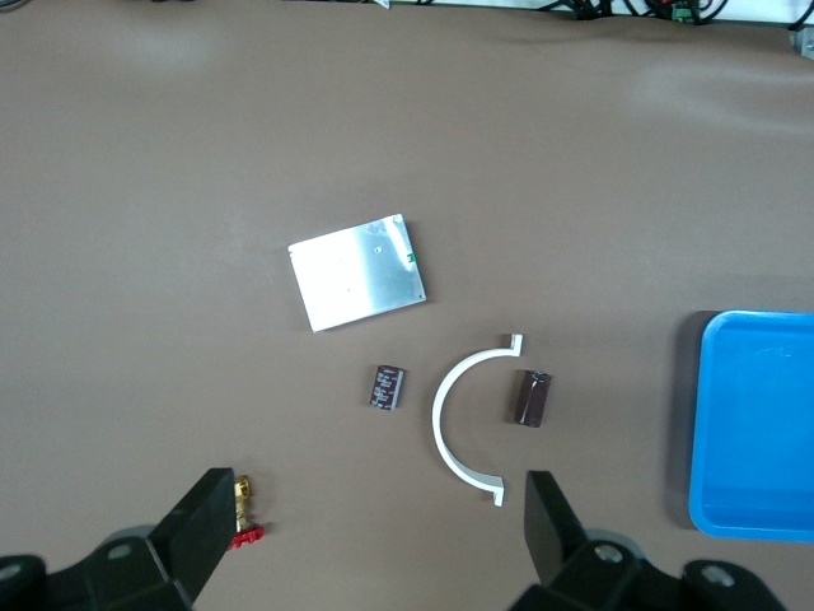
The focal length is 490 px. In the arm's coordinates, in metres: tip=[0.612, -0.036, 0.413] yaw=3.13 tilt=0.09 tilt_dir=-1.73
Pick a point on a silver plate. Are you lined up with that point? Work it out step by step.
Silver plate: at (358, 273)
Spot straight below the gripper: (399, 363)
Error right in the picture ≈ -0.042 m
Error up in the picture ≈ 0.104 m
Picture right, in the arm's axes = (cos(yaw), sin(yaw)) = (cos(3.13), sin(3.13)) = (-1.000, 0.012)
Picture up, in the arm's axes = (-sin(yaw), cos(yaw)) = (-0.012, -1.000)
Move = error right * picture right + error up * picture up = -0.042 * (-1.000, 0.012) + 0.104 * (-0.012, -1.000) = (0.041, -0.105) m
New position = tip + move = (0.612, -0.036) + (0.041, -0.105) = (0.653, -0.141) m
Length of the move = sqrt(0.041^2 + (-0.105)^2) = 0.113 m
Lined up (within 0.02 m)? 0.113 >= 0.02, so no
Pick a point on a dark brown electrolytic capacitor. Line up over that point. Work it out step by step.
Dark brown electrolytic capacitor: at (536, 381)
Spot straight below the gripper: (399, 363)
Error right in the picture ≈ 0.154 m
Error up in the picture ≈ -0.021 m
Picture right, in the arm's axes = (cos(yaw), sin(yaw)) = (cos(3.13), sin(3.13)) = (-1.000, 0.012)
Picture up, in the arm's axes = (-sin(yaw), cos(yaw)) = (-0.012, -1.000)
Move = error right * picture right + error up * picture up = 0.154 * (-1.000, 0.012) + (-0.021) * (-0.012, -1.000) = (-0.154, 0.023) m
New position = tip + move = (0.612, -0.036) + (-0.154, 0.023) = (0.458, -0.013) m
Length of the move = sqrt((-0.154)^2 + 0.023^2) = 0.156 m
Lined up before the move (within 0.02 m)? 0.156 >= 0.02, so no
